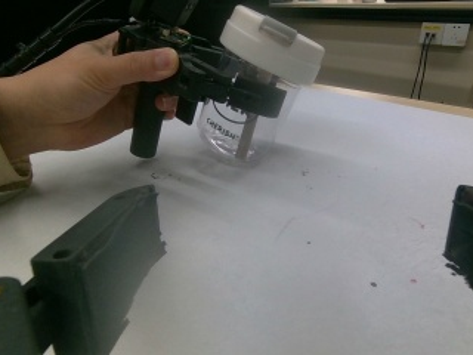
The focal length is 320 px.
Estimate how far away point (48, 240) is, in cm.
21.6
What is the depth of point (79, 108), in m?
0.226
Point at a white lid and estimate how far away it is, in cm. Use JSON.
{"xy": [260, 40], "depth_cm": 22.2}
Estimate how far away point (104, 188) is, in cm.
27.0
